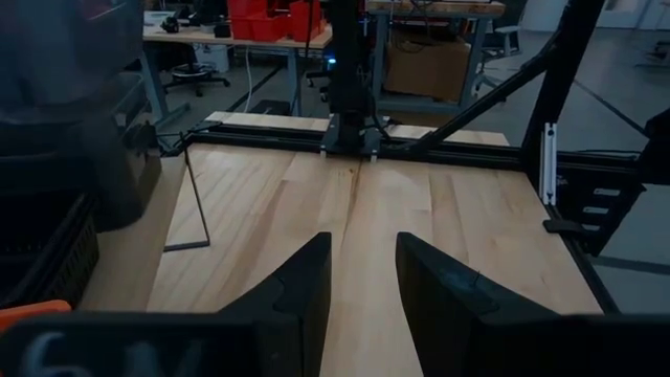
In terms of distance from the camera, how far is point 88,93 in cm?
24.0

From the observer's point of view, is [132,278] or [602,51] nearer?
[132,278]

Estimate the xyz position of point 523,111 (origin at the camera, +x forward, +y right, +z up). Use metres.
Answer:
(3.363, 1.864, 0.805)

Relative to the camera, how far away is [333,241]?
1.706 feet

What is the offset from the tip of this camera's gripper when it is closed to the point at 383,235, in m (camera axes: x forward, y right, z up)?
(0.423, 0.062, -0.048)

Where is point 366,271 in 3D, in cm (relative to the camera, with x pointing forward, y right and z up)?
(47.0, 4.1, -11.0)

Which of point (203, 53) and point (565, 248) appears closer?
point (565, 248)

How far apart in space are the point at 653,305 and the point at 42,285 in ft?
6.88

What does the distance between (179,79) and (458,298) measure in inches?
149.84

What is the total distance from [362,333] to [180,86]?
12.206ft

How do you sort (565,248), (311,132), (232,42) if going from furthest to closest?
(232,42) → (311,132) → (565,248)

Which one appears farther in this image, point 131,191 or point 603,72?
point 603,72

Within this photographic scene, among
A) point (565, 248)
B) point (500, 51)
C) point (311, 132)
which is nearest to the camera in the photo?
point (565, 248)

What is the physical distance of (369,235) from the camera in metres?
0.53

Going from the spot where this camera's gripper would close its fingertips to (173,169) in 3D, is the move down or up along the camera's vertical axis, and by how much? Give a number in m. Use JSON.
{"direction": "up", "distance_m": 0.046}

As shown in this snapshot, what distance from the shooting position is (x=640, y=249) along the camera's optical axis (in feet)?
5.89

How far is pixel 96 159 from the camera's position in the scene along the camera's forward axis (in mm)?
255

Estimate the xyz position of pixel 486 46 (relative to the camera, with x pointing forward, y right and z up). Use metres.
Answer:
(3.444, 1.524, 1.489)

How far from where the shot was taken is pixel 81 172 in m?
0.25

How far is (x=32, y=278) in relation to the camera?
0.18 meters

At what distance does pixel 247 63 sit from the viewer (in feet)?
12.21

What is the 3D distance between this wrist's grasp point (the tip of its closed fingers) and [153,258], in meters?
0.24

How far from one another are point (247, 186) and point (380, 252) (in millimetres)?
290

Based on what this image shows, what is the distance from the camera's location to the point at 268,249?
502 mm

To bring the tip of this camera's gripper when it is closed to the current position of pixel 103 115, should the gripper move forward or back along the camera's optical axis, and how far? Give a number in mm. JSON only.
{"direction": "forward", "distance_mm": 140}

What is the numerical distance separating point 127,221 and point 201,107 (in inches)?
118.78

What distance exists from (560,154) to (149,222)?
0.77m
